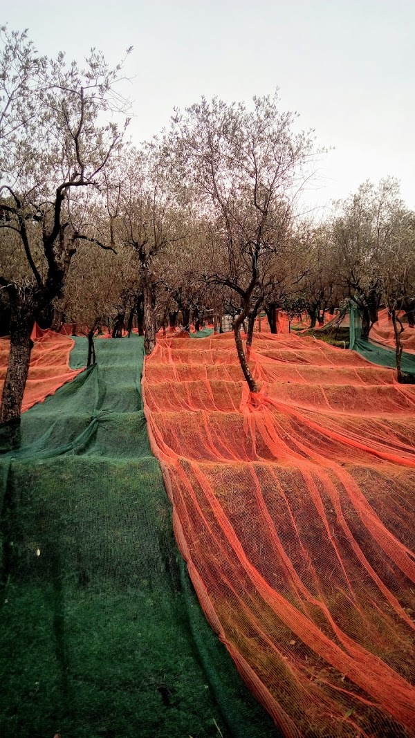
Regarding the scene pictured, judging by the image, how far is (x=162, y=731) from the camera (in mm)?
3748

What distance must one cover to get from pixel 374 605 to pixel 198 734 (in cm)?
232

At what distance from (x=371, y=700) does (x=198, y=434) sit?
6026mm

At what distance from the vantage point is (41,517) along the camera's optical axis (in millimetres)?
5797

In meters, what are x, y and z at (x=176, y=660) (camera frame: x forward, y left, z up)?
(4.41, 0.31, -2.86)

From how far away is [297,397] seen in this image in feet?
43.0

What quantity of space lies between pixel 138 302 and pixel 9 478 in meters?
19.1

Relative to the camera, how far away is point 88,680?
418cm

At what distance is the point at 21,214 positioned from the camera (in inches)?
343

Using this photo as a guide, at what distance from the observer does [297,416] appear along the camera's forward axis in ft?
31.1

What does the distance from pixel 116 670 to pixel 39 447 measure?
15.8 ft

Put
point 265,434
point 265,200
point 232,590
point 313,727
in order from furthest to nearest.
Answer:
point 265,200
point 265,434
point 232,590
point 313,727

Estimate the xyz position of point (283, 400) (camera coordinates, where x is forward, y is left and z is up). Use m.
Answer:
(12.05, -2.03, -0.83)

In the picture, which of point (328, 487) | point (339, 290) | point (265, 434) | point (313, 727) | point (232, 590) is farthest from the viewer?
point (339, 290)

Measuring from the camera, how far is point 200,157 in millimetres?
12102

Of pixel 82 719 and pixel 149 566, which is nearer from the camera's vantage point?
pixel 82 719

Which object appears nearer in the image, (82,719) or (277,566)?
(82,719)

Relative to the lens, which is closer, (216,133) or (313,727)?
(313,727)

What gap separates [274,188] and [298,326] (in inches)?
1074

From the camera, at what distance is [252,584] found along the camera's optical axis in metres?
5.10

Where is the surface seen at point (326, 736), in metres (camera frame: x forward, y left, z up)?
(3.57, -0.94, -2.91)

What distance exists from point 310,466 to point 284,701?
3378 mm

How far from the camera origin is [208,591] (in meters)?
5.01
